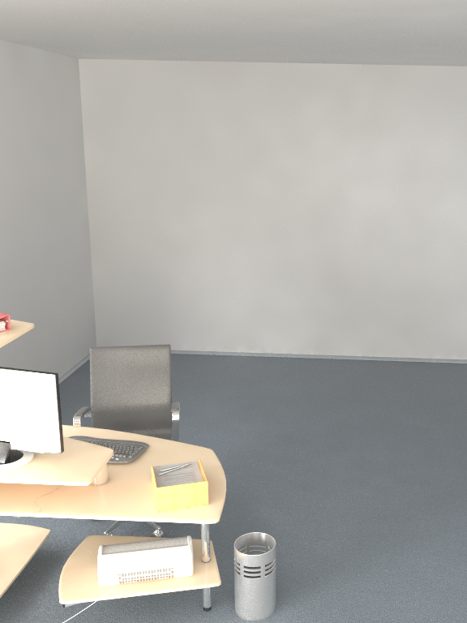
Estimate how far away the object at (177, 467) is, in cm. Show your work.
Endpoints: (159, 471), (190, 462)
Physical size: about 15.0 cm
Apparent size = sqrt((190 - 159)^2 + (471 - 462)^2) = 32 px
Focal length: about 720 px
Distance = focal length * physical size / apparent size = 720 * 15.0 / 32 = 337.5 cm
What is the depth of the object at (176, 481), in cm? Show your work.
Endpoints: (153, 484), (207, 484)
Physical size: about 25.1 cm
Apparent size = 207 - 153 = 54 px
Distance = focal length * physical size / apparent size = 720 * 25.1 / 54 = 334.7 cm
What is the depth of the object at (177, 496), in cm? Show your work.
Endpoints: (154, 497), (208, 494)
Physical size: about 24.8 cm
Apparent size = sqrt((208 - 154)^2 + (497 - 494)^2) = 54 px
Distance = focal length * physical size / apparent size = 720 * 24.8 / 54 = 330.7 cm
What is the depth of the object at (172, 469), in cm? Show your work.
Endpoints: (159, 473), (189, 463)
Physical size: about 15.0 cm
Apparent size = sqrt((189 - 159)^2 + (473 - 463)^2) = 32 px
Distance = focal length * physical size / apparent size = 720 * 15.0 / 32 = 337.5 cm
